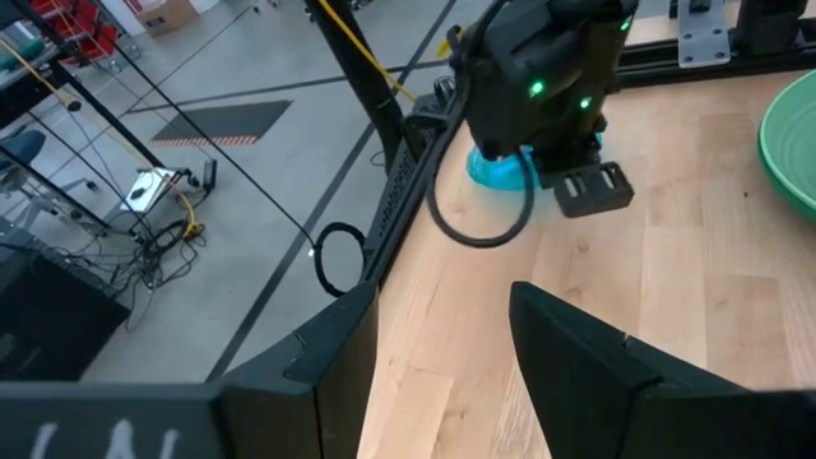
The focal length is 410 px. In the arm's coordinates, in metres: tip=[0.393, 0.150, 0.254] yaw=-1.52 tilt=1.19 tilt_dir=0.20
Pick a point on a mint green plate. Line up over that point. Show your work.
Mint green plate: pixel (788, 121)
Going straight down, the gripper lands: below the picture
Gap right in the picture ≈ 0.277 m
Gap up in the picture ≈ 0.271 m
Picture right, in the arm's axes = (cos(yaw), sin(yaw)) = (cos(-1.52), sin(-1.52)) = (0.051, -0.999)
Picture up, in the arm's axes = (-sin(yaw), cos(yaw)) = (0.999, 0.051)
Move = gap right × picture right + gap up × picture up = 0.277 × (0.051, -0.999) + 0.271 × (0.999, 0.051) = (0.285, -0.263) m
New position = tip + move = (0.393, 0.150) + (0.285, -0.263) = (0.678, -0.113) m
Distance to move = √(0.285² + (-0.263)²) = 0.388 m
Lined up to begin with (within 0.02 m)? 0.388 ≥ 0.02, so no
